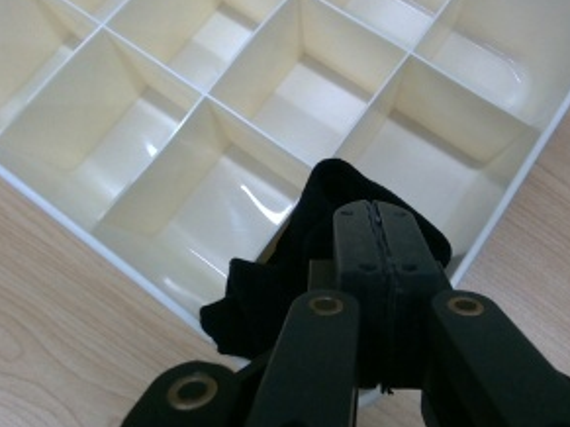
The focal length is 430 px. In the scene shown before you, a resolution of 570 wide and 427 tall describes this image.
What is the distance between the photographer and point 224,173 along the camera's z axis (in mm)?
217

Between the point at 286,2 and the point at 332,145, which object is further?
the point at 332,145

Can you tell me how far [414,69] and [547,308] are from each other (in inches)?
4.92

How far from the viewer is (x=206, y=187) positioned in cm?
21.6

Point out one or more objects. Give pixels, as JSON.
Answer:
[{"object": "black cloth", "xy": [255, 302]}]

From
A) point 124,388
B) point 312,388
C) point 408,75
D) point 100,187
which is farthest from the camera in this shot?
point 100,187

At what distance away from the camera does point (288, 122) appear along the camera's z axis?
0.720 feet

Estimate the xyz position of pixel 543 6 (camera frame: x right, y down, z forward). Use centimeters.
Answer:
(11.6, -9.3, 17.8)

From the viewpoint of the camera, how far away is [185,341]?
20.3cm

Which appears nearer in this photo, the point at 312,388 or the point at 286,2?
the point at 312,388

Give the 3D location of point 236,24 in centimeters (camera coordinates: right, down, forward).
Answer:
(-2.6, -10.4, 23.6)

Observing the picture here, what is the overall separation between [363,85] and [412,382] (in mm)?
168

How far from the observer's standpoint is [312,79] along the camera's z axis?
0.223m

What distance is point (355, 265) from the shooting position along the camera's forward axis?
0.080 m

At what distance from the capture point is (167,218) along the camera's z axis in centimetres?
21.0

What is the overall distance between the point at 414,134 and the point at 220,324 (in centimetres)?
15.0

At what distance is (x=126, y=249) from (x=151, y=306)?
4.6cm

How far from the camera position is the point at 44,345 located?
0.692 ft
